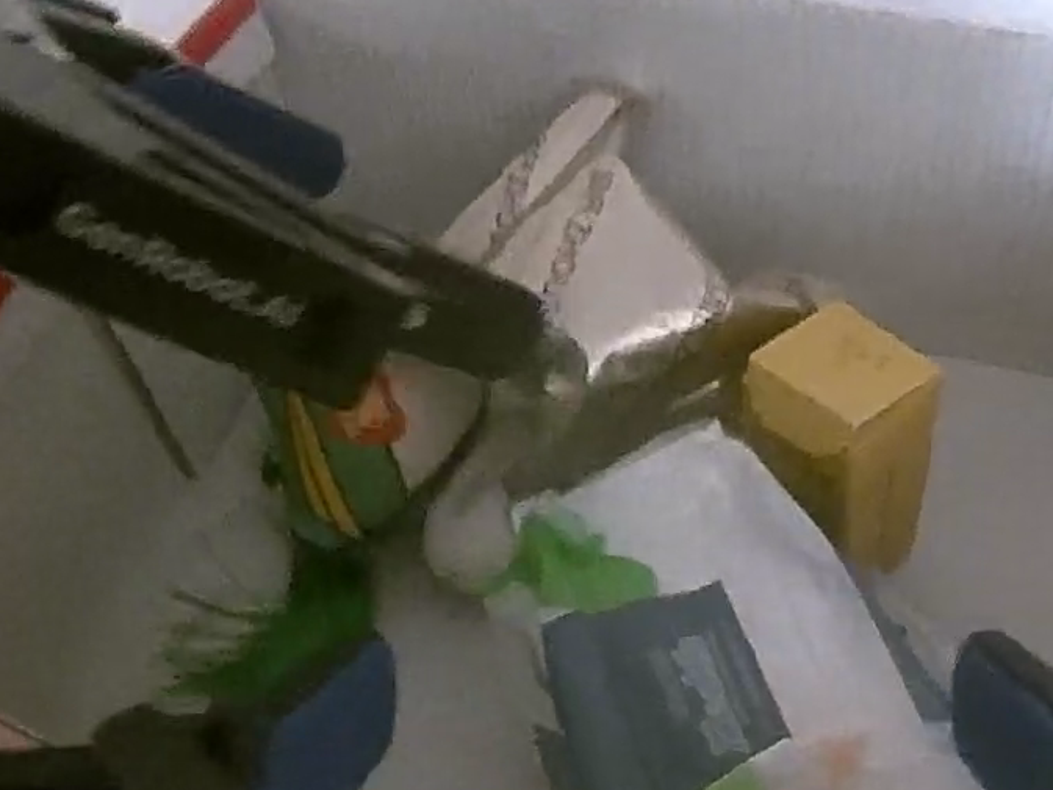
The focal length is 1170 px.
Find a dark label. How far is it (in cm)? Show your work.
Location: (689, 690)
Opposite edges: (566, 743), (754, 656)
Size in the image = √((754 - 566)² + (743 - 656)²) = 207 px
Real size ≈ 3.9 cm
Distance from the camera = focal length × real size / size in the image = 1170 × 3.9 / 207 = 22.0 cm
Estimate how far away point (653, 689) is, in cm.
20.9
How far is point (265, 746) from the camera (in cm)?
9.6
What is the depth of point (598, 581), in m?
0.219
